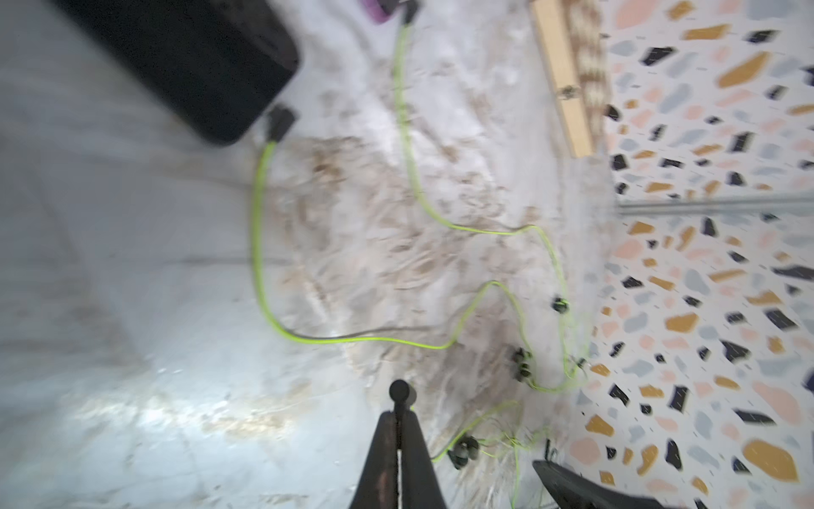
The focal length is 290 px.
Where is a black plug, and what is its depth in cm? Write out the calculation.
Position in the image: (281, 117)
Edges: (267, 138), (287, 108)
Size in the image = √((287 − 267)² + (138 − 108)²) = 36 px
Actual size ≈ 1.8 cm
Depth = focal length × actual size ÷ size in the image = 290 × 1.8 ÷ 36 = 14.5 cm
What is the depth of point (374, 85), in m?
0.190
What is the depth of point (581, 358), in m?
0.653
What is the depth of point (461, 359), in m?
0.302
